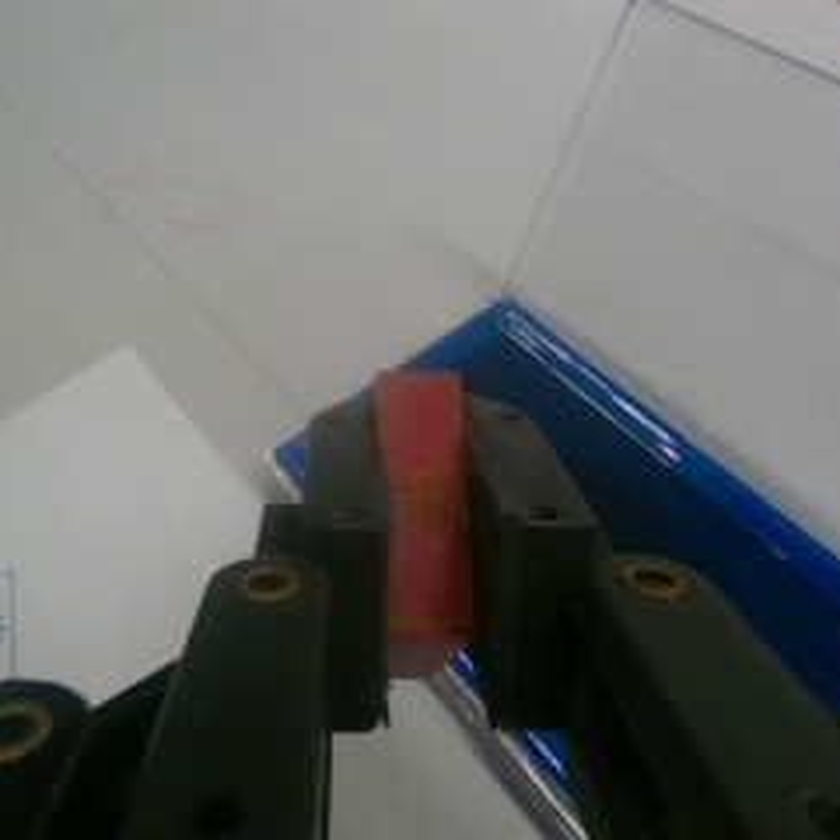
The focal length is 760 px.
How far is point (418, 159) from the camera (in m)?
0.285
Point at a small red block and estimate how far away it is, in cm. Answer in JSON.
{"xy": [421, 509], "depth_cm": 9.2}
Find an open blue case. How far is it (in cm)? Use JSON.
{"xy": [726, 509], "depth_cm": 17.9}
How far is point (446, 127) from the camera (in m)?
0.295
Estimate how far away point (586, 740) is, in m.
0.072
